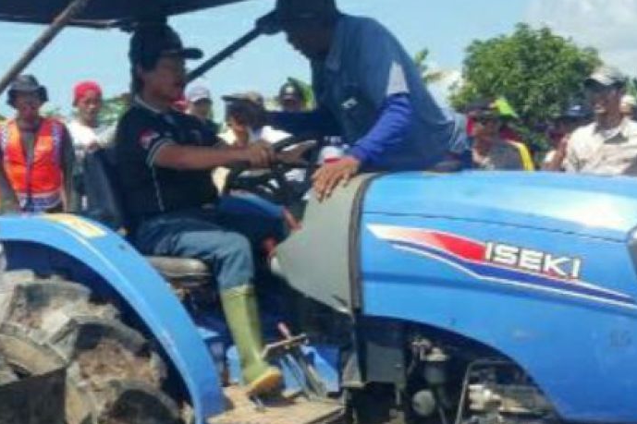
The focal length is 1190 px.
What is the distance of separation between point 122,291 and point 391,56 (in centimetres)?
122

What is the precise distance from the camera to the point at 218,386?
3886 millimetres

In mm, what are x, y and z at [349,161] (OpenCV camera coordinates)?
(102, -165, 3884)

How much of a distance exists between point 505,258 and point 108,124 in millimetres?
5293

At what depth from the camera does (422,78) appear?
4239mm

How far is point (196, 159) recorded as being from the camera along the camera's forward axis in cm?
419

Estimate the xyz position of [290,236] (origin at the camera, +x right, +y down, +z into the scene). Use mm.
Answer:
(-93, 81, 3994)

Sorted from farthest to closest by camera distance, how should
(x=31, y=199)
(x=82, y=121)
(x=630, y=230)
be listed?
(x=82, y=121), (x=31, y=199), (x=630, y=230)

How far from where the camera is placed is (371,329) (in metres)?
3.75

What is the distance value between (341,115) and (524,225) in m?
1.14

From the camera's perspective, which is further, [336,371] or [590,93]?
[590,93]

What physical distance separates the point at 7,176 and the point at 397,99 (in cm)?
151

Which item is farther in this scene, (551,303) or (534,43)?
(534,43)

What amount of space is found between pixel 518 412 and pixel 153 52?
6.30ft

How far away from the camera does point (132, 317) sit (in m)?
4.11

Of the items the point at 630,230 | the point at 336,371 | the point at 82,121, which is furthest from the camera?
the point at 82,121

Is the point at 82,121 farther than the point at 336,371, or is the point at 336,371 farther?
the point at 82,121

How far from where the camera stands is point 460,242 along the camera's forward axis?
3.54 metres

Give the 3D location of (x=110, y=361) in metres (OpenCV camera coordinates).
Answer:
(-0.67, 0.48, 3.80)

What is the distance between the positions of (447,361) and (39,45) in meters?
1.73

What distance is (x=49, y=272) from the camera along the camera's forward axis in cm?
430

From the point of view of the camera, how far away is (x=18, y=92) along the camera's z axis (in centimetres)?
675

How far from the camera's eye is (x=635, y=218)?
340 cm
